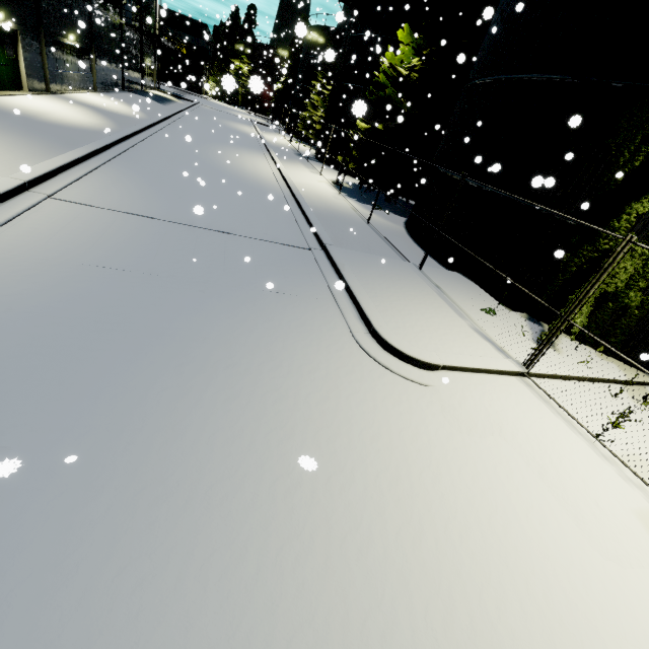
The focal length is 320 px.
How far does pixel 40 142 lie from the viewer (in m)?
11.5

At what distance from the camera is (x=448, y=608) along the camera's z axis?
9.89 feet

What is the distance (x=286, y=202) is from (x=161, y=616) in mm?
13816

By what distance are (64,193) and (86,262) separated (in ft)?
12.4

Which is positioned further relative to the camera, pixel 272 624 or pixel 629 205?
pixel 629 205

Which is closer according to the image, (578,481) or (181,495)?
(181,495)

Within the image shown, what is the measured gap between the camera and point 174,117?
26.2 metres

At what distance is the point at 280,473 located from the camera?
364 cm

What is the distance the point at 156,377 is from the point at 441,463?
3.98m

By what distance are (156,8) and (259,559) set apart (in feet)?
189

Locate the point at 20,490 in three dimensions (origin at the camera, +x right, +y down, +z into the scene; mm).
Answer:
(-2625, 1433, 2805)

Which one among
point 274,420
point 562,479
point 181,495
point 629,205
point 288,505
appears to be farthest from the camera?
point 629,205

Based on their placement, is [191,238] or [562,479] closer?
[562,479]

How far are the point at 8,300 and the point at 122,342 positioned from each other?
5.65ft

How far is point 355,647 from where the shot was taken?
2.60 meters

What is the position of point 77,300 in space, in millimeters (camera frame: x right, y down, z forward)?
(-3820, -369, 5020)

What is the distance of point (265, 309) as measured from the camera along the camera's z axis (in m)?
6.37

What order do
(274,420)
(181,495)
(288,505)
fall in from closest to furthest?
(181,495)
(288,505)
(274,420)

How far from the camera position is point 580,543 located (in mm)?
4031

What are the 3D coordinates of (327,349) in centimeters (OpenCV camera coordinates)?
(5, 45, 588)

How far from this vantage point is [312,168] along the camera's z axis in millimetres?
24578

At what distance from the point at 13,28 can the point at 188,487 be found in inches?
934

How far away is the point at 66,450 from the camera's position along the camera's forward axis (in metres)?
3.18
